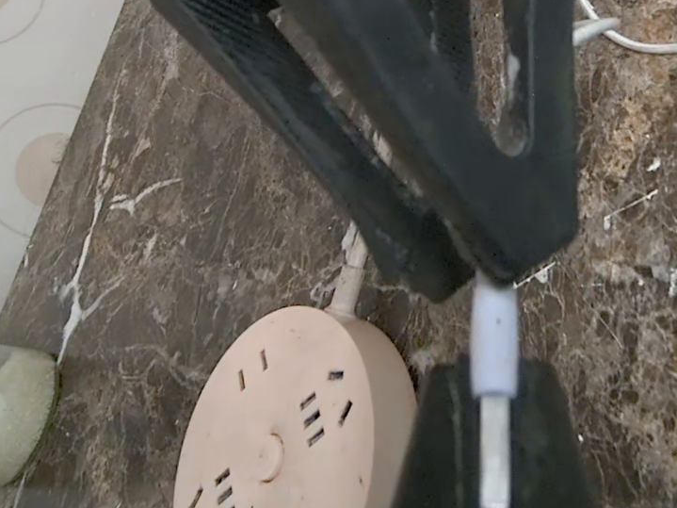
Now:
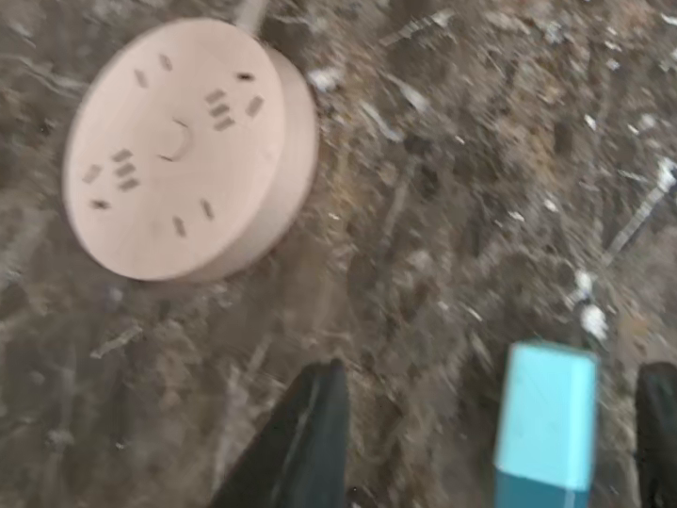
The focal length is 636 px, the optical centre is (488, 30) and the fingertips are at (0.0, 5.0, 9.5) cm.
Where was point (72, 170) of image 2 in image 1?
[180, 493]
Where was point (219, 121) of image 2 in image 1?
[312, 432]
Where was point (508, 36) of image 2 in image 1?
[621, 290]
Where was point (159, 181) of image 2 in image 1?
out of view
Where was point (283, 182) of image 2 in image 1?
out of view
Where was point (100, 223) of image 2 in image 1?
out of view
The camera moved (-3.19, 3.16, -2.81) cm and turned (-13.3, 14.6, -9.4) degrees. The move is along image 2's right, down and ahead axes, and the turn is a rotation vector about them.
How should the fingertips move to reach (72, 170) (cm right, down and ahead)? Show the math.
Same point in image 1: (180, 493)
Lens distortion: small
With the camera's turn undone = (180, 493) rotated by (13.3, -14.6, 9.4) degrees = (-61, 287)
Shift in x = -61 - 72 = -133 px
Pixels from centre = -61 - 488 = -549 px
Depth = (focal length · move right - pixels from centre · move ahead) / shift = (636 · (-3.19) - (-549) · (-2.81)) / (-133) = (-2028.84 - 1542.69) / (-133) = -3571.53 / (-133) = 26.9 cm
Right of the camera ≈ -17.7 cm
Down from the camera ≈ 5.5 cm
From the fingertips = (right, down, depth) - fingertips = (-17.7, 5.5, 26.9) - (0.0, 5.0, 9.5) = (-17.7, 0.5, 17.4) cm
Would closing now pinch that exact spot? no
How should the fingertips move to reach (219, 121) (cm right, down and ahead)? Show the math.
Same point in image 1: (312, 432)
Lens distortion: small
With the camera's turn undone = (312, 432) rotated by (13.3, -14.6, 9.4) degrees = (97, 236)
Shift in x = 97 - 219 = -122 px
Pixels from centre = 97 - 488 = -391 px
Depth = (focal length · move right - pixels from centre · move ahead) / shift = (636 · (-3.19) - (-391) · (-2.81)) / (-122) = (-2028.84 - 1098.71) / (-122) = -3127.55 / (-122) = 25.6 cm
Right of the camera ≈ -10.9 cm
Down from the camera ≈ 3.4 cm
From the fingertips = (right, down, depth) - fingertips = (-10.9, 3.4, 25.6) - (0.0, 5.0, 9.5) = (-10.9, -1.6, 16.1) cm
Would closing now pinch that exact spot? no
